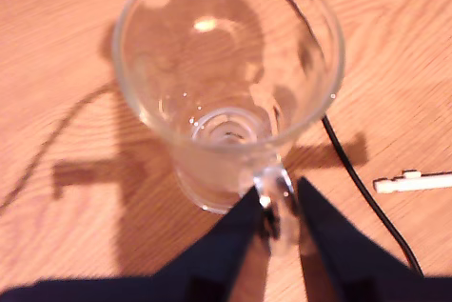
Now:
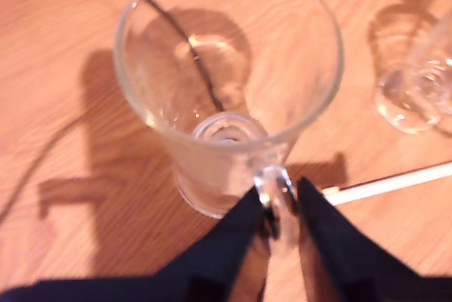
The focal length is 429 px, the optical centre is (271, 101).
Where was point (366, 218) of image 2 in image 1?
[443, 208]
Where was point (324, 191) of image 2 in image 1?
[406, 175]
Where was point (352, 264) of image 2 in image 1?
on the gripper
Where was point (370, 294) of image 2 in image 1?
on the gripper
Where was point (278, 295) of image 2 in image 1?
hidden
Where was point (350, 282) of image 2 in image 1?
on the gripper
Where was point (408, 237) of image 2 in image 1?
out of view
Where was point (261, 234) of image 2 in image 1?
on the gripper
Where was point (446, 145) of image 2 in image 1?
out of view
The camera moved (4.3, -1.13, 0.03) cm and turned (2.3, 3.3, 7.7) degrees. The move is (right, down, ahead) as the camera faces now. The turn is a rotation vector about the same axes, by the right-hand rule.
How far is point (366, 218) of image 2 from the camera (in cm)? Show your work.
Match in image 1: (443, 208)
Lens distortion: small
Without the rotation = (443, 208) rotated by (-2.3, -3.3, -7.7) degrees = (430, 202)
Parallax in x = 430 - 366 = 64 px
Pixels from centre = 430 - 271 = 159 px
Depth = (focal length · move right - pixels from centre · move ahead) / parallax = (429 · 4.3 - 159 · 0.03) / 64 = (1844.7 - 4.77) / 64 = 1839.93 / 64 = 28.7 cm
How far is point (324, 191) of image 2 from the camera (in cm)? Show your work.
Match in image 1: (406, 175)
Lens distortion: small
Without the rotation = (406, 175) rotated by (-2.3, -3.3, -7.7) degrees = (390, 174)
Parallax in x = 390 - 324 = 66 px
Pixels from centre = 390 - 271 = 119 px
Depth = (focal length · move right - pixels from centre · move ahead) / parallax = (429 · 4.3 - 119 · 0.03) / 66 = (1844.7 - 3.57) / 66 = 1841.13 / 66 = 27.9 cm
